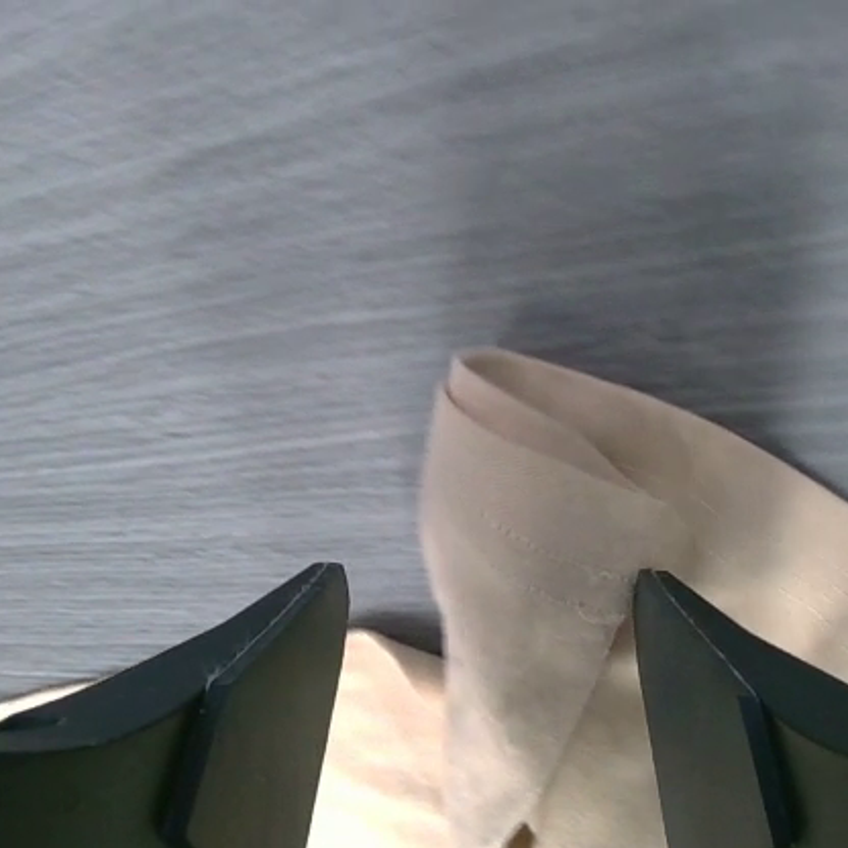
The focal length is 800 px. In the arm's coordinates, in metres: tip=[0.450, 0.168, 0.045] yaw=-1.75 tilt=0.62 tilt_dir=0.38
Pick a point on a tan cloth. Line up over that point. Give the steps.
Tan cloth: pixel (486, 844)
Spot straight below the gripper: (485, 584)
Offset right in the image: about 0.003 m
Offset up in the image: about -0.057 m
Image right, in the arm's axes = (cos(yaw), sin(yaw)) = (cos(-1.75), sin(-1.75)) = (-0.178, -0.984)
Image up, in the arm's axes = (-sin(yaw), cos(yaw)) = (0.984, -0.178)
Move = offset right * image right + offset up * image up = 0.003 * (-0.178, -0.984) + (-0.057) * (0.984, -0.178) = (-0.057, 0.007) m
Target = tip + move = (0.450, 0.168) + (-0.057, 0.007) = (0.393, 0.175) m
Length of the move = sqrt((-0.057)^2 + 0.007^2) = 0.057 m
Lined up already (within 0.02 m)? 0.057 >= 0.02, so no
